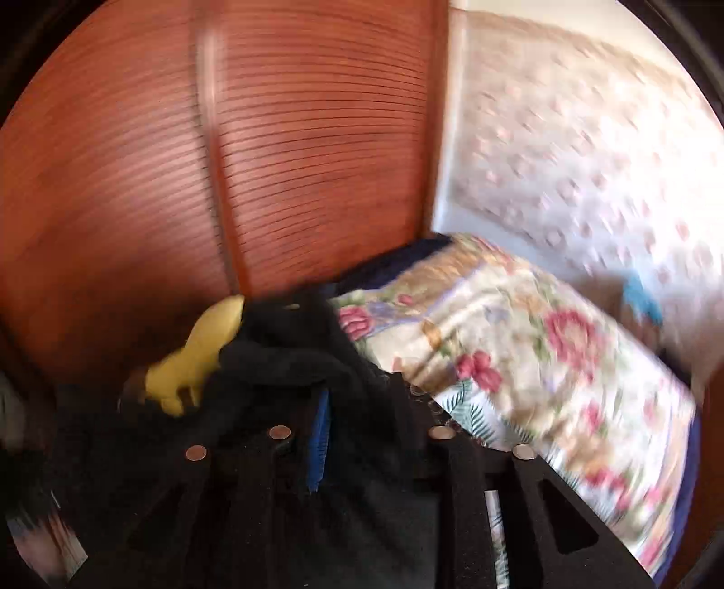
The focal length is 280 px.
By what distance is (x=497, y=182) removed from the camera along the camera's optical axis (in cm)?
146.3

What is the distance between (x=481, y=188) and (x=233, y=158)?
1552 mm

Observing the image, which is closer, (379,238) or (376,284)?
(376,284)

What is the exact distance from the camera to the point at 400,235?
1.12m

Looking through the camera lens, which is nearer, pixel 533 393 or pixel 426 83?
pixel 533 393

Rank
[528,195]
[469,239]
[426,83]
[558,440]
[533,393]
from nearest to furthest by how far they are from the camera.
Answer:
[558,440]
[533,393]
[426,83]
[469,239]
[528,195]

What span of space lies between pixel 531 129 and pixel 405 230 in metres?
1.02

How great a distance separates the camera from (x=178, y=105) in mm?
385

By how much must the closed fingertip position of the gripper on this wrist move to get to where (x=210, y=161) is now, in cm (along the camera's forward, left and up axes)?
(37.7, 34.2, 37.0)

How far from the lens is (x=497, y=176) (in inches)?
56.83

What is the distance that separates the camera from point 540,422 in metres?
0.50

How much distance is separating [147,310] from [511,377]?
3.139ft

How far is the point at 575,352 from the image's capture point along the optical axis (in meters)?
0.66

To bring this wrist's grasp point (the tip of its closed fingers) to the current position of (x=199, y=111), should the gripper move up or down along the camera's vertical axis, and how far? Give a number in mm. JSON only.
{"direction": "up", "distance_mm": 466}

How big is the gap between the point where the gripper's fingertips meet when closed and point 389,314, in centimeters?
59.0

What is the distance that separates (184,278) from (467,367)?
0.76 m

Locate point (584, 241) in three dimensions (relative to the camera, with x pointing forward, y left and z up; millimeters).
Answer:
(1168, -1254, 379)

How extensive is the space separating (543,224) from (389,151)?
3.641 ft

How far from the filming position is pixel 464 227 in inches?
71.23

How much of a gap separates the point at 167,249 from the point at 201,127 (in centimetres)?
30.4

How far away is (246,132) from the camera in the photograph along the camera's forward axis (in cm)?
51.4

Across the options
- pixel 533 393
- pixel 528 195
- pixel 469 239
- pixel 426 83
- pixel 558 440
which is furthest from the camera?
pixel 528 195

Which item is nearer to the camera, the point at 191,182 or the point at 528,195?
the point at 191,182

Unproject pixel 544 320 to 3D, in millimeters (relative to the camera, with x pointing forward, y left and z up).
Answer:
(764, -588, -36)

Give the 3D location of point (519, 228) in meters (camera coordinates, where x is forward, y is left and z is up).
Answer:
(1.488, -0.977, 0.499)

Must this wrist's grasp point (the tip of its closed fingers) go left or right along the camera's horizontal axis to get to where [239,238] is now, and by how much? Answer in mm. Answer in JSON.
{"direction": "left", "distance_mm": 316}

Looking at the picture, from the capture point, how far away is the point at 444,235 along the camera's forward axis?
42.48 inches
